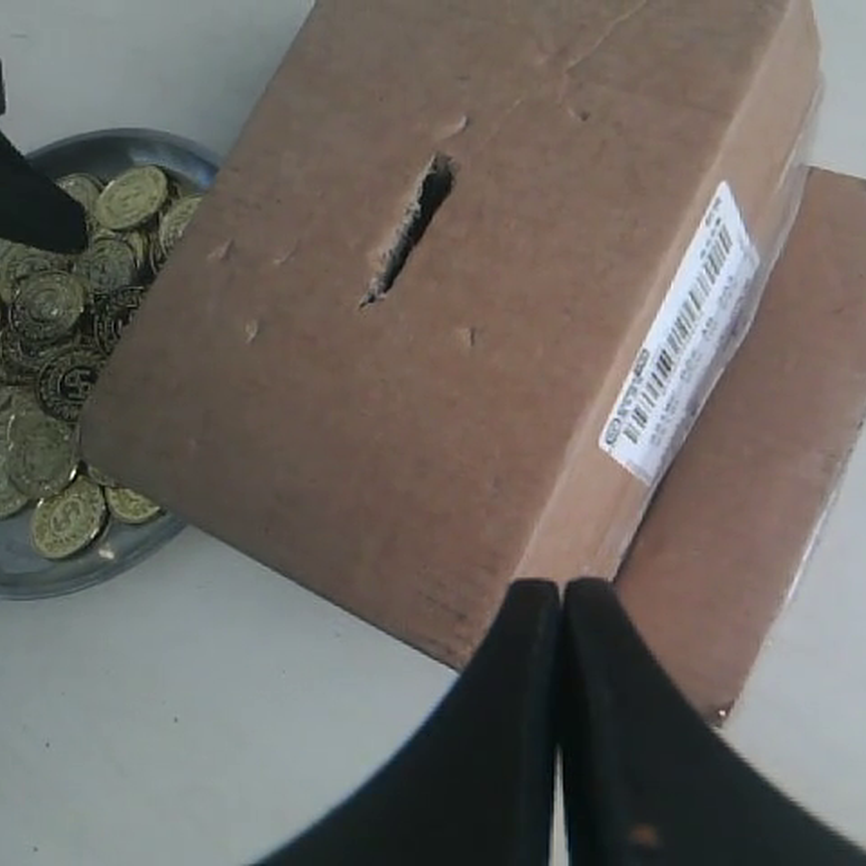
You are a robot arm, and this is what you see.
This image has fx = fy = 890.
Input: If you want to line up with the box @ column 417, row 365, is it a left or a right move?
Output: Left
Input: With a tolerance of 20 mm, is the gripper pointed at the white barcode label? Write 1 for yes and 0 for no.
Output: 0
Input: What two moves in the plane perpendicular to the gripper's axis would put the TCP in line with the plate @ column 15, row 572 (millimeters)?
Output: 212 mm left / 118 mm down
